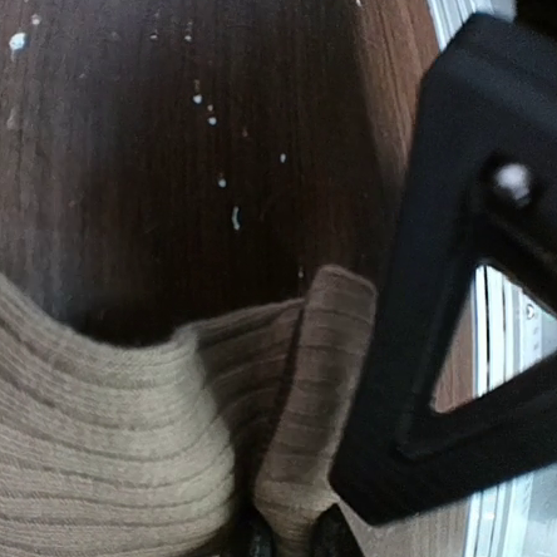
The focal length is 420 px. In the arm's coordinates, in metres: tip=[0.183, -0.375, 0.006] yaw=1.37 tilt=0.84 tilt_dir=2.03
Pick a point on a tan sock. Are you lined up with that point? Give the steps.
Tan sock: pixel (47, 458)
Where the gripper would land, going straight down: (272, 512)
Offset right in the picture: about -0.054 m
Offset up in the picture: about 0.024 m
Picture right, in the arm's axes = (cos(yaw), sin(yaw)) = (cos(1.37), sin(1.37)) = (0.199, 0.980)
Picture up, in the arm's axes = (-sin(yaw), cos(yaw)) = (-0.980, 0.199)
Move = offset right * picture right + offset up * picture up = -0.054 * (0.199, 0.980) + 0.024 * (-0.980, 0.199) = (-0.034, -0.048) m
New position = tip + move = (0.183, -0.375) + (-0.034, -0.048) = (0.149, -0.423) m
Distance to move = sqrt((-0.034)^2 + (-0.048)^2) = 0.059 m
Lined up (within 0.02 m)? 0.059 >= 0.02, so no
